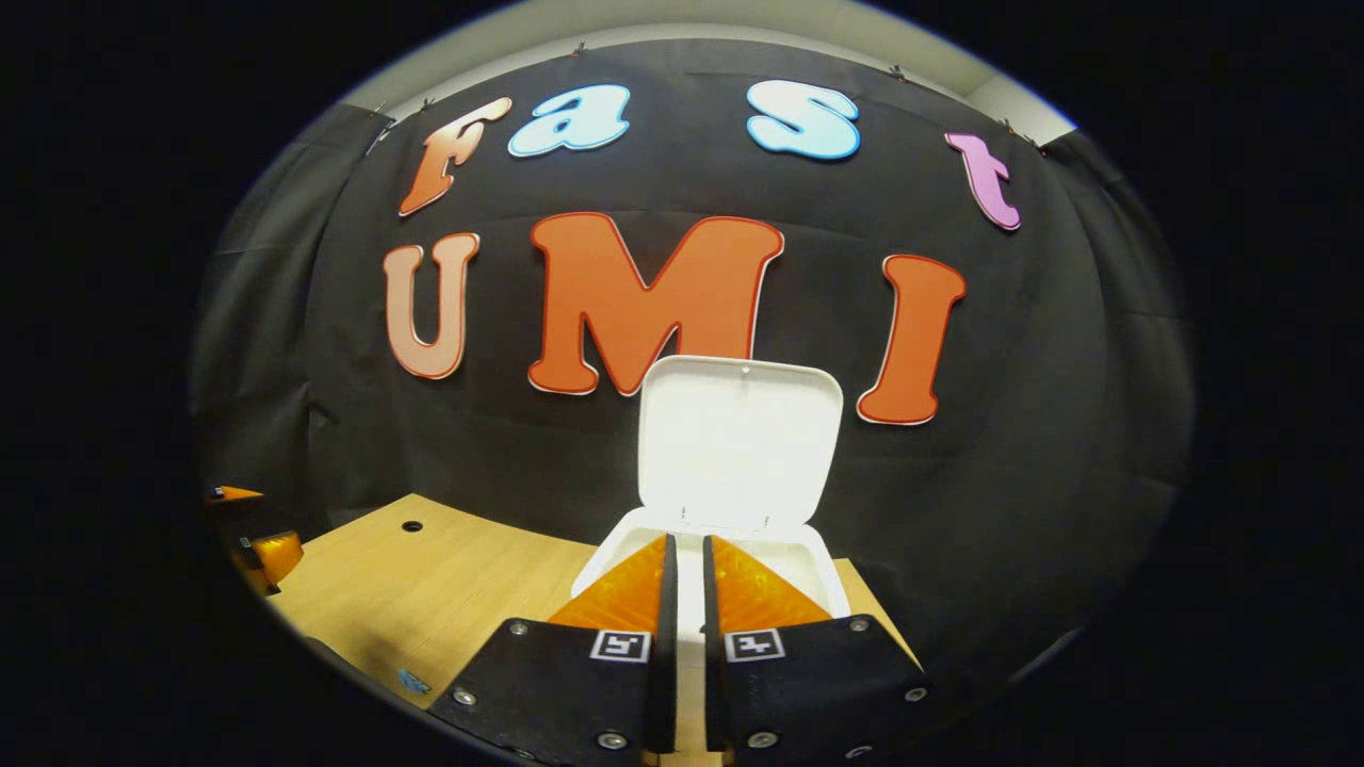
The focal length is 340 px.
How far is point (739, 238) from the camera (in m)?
0.385
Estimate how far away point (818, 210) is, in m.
0.370
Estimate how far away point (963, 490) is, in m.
0.440
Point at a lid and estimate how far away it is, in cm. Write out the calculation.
Position in the image: (741, 417)
Opposite edges: (639, 433), (831, 454)
Apparent size = √((831 − 639)² + (454 − 433)²) = 193 px
Actual size ≈ 16.7 cm
Distance = focal length × actual size / apparent size = 340 × 16.7 / 193 = 29.4 cm
